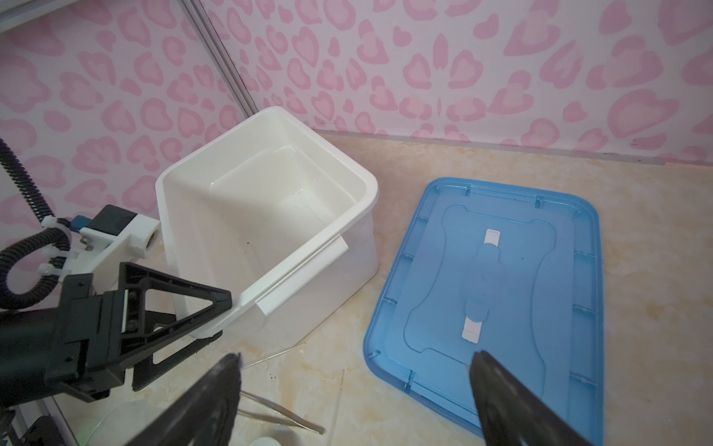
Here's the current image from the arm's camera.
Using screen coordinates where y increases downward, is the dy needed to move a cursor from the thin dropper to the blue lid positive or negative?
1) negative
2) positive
1
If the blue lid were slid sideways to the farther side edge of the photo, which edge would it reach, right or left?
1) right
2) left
2
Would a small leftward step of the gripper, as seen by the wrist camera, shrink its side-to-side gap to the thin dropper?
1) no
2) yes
2
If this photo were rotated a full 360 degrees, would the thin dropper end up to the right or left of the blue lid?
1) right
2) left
2
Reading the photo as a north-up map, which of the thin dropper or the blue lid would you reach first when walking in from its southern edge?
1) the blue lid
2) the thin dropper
2
